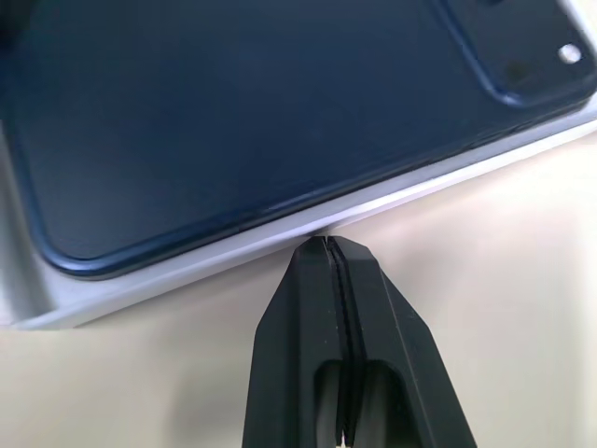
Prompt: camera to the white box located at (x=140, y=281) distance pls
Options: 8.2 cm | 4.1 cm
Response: 8.2 cm

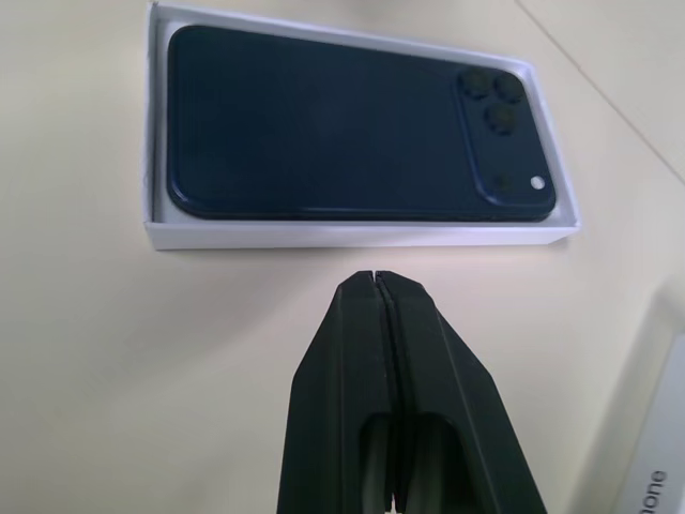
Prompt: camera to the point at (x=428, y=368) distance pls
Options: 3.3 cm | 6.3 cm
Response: 6.3 cm

